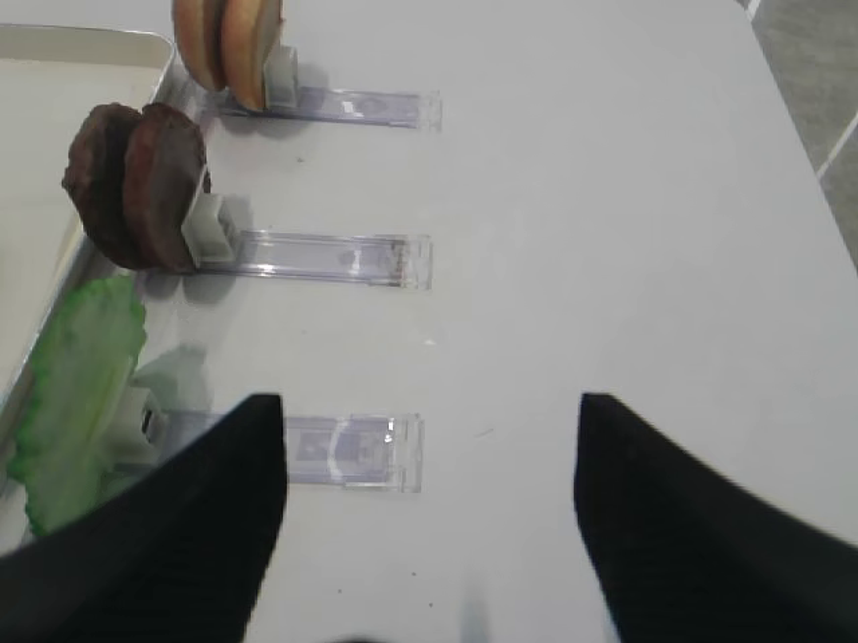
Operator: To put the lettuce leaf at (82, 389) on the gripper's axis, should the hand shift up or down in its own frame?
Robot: down
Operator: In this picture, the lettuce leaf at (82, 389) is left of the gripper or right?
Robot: left
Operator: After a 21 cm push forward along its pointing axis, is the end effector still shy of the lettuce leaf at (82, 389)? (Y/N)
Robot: N
